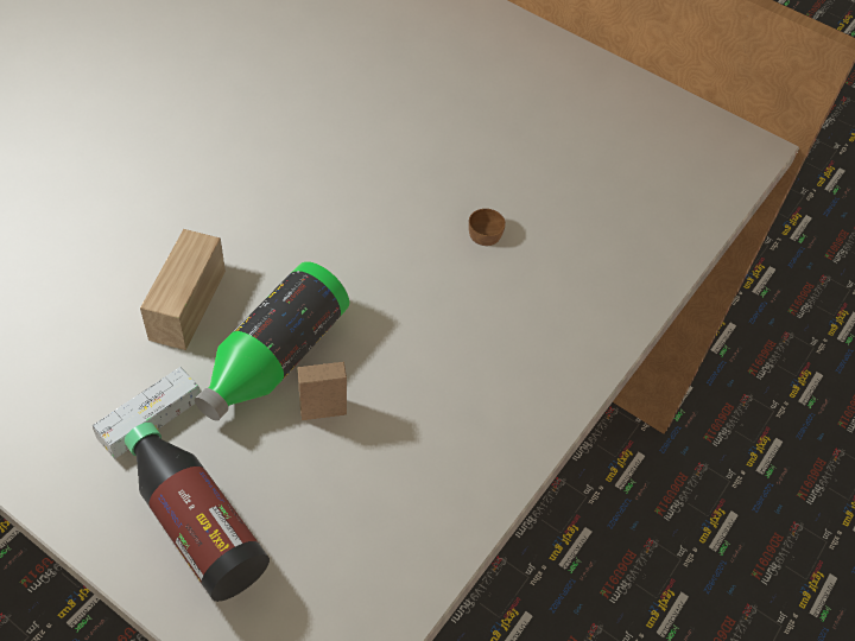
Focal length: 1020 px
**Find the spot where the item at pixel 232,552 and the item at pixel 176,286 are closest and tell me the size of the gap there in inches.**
4

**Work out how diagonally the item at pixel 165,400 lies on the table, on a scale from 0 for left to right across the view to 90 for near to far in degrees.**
44

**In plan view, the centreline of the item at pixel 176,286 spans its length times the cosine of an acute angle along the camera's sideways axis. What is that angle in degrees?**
75

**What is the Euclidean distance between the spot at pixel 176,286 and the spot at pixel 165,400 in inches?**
5

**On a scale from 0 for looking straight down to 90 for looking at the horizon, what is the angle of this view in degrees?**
36

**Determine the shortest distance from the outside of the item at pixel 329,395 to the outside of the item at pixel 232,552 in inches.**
4

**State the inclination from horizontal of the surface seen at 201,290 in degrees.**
89

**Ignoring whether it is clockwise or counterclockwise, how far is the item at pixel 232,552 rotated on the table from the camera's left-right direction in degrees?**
52

